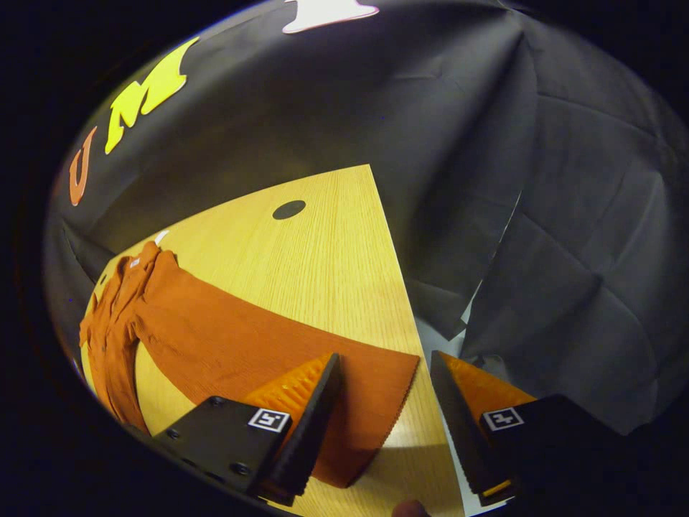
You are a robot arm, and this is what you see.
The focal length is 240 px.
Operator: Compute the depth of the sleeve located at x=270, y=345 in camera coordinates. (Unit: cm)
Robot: About 16.4 cm
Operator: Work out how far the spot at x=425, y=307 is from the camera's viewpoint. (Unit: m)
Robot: About 0.722 m
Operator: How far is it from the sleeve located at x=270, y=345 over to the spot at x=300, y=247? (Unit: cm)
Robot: About 12.8 cm
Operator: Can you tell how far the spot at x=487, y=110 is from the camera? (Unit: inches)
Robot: About 11.9 in
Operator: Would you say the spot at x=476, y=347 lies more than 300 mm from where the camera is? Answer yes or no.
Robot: Yes
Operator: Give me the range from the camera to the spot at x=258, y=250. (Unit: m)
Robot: About 0.275 m
